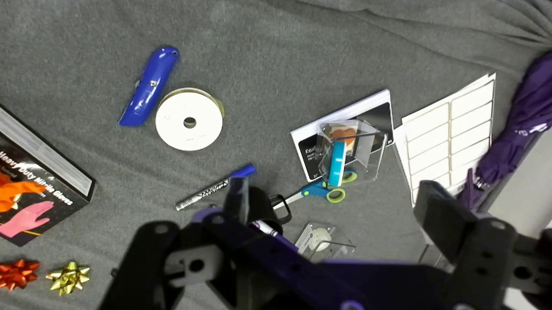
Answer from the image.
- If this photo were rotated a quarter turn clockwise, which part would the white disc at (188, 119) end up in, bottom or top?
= top
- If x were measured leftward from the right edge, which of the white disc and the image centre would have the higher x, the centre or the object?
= the object
